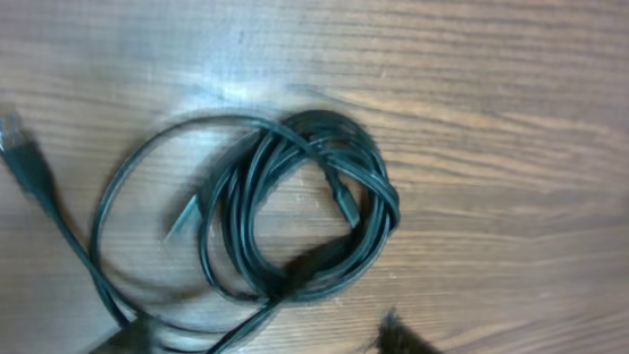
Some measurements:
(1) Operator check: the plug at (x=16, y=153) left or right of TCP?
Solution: Left
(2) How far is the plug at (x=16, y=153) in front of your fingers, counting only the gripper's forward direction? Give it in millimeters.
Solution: About 94 millimeters
